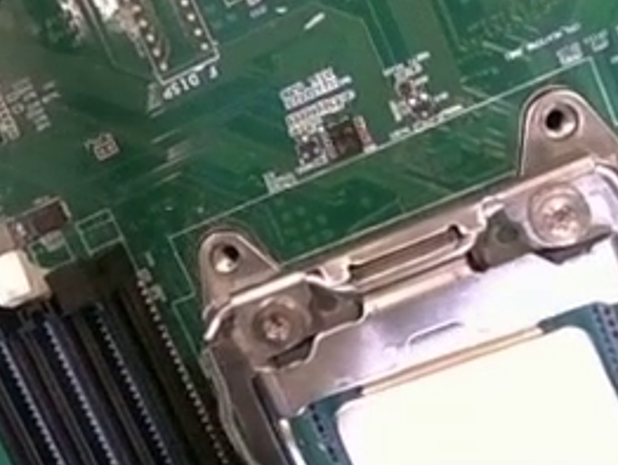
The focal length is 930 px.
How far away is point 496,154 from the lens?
151 mm

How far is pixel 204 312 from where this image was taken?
15.7cm

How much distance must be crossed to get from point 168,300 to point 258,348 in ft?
0.061

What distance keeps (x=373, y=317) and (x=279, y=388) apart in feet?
0.065

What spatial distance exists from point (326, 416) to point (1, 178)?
2.78 inches

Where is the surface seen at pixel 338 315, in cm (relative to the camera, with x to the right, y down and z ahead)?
(0.4, 1.4, 15.3)

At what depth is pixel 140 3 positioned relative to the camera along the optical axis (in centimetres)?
15.2

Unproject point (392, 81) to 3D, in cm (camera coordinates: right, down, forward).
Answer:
(1.3, -2.3, 15.0)

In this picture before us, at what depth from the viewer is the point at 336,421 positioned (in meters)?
0.156

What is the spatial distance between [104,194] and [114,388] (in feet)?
0.114

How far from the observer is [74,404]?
16.4 centimetres

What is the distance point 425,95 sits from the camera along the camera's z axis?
0.150m

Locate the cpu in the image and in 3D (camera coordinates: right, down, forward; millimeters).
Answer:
(508, 461), at (31, 37, 152)

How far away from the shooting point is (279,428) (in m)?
0.160

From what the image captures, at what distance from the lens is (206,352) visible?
0.158 metres
